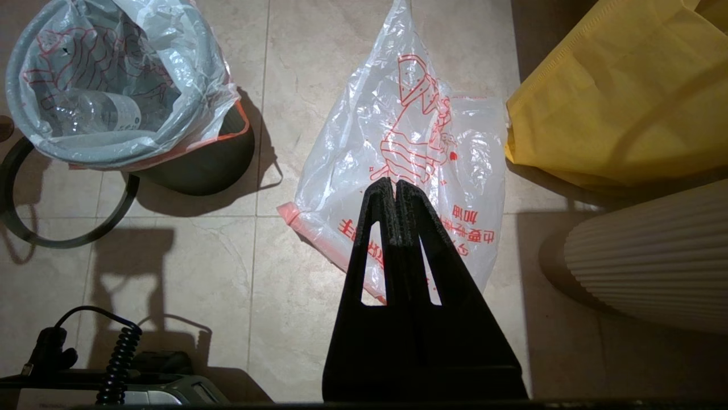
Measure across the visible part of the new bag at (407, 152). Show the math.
Actual size ≈ 32.9 cm
Edge pixels: (330, 111), (503, 205)
Size in the image = √((503 − 330)² + (205 − 111)²) = 197 px
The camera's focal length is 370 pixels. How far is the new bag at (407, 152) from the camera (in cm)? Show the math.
Distance = focal length × actual size ÷ size in the image = 370 × 32.9 ÷ 197 = 61.8 cm
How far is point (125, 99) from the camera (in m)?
0.541
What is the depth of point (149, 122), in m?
0.564
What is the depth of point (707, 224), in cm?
33.8
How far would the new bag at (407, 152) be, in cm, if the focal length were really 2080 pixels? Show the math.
Distance = focal length × actual size ÷ size in the image = 2080 × 32.9 ÷ 197 = 347.4 cm
